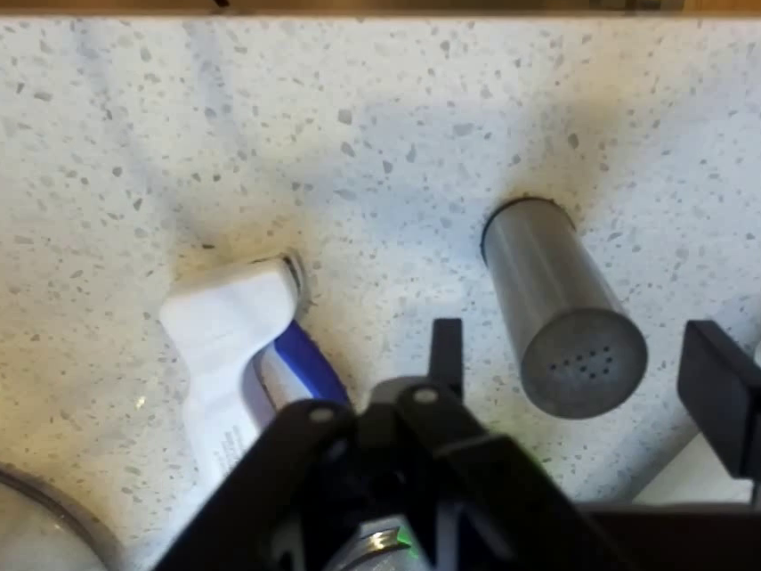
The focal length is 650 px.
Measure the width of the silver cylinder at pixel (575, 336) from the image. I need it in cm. 2.8cm
